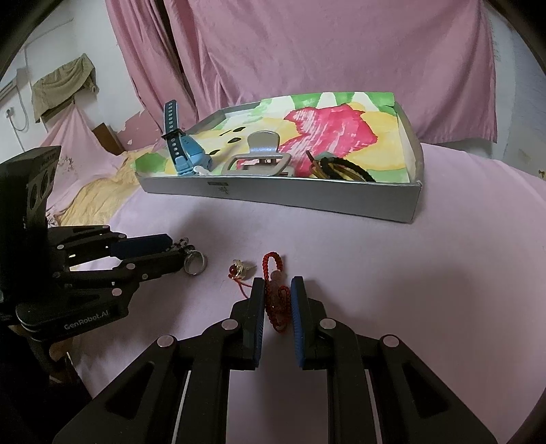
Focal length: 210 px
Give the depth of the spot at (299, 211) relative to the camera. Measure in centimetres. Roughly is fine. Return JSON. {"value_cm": 17}
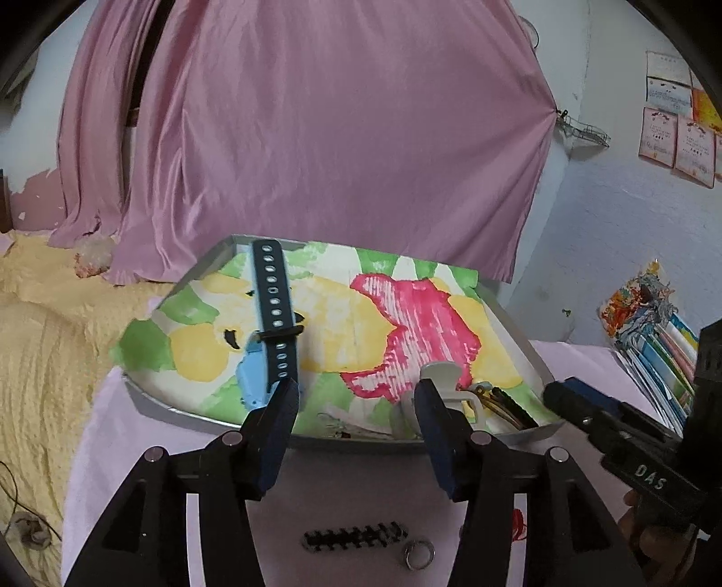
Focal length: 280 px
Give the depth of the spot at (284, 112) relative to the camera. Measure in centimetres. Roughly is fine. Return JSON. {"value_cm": 66}
